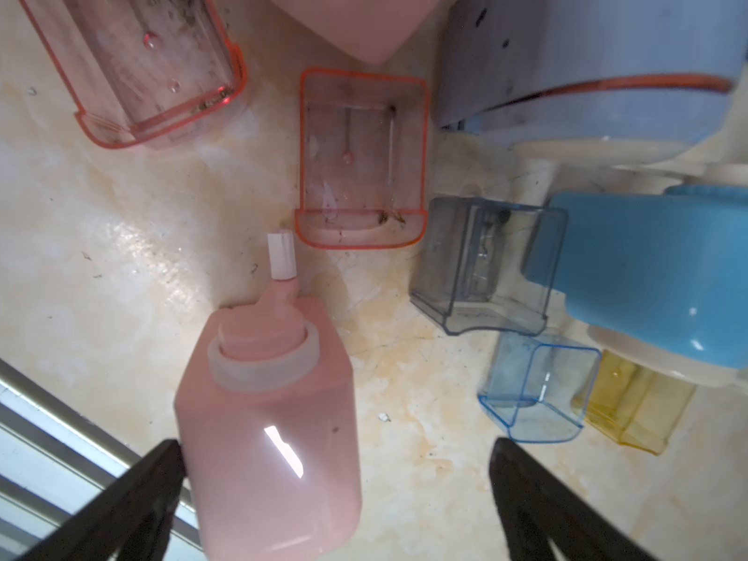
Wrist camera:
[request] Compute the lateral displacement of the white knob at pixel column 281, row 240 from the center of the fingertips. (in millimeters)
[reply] Left by 23 millimeters.
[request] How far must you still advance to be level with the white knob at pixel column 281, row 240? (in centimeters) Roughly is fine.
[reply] Around 7 centimeters.
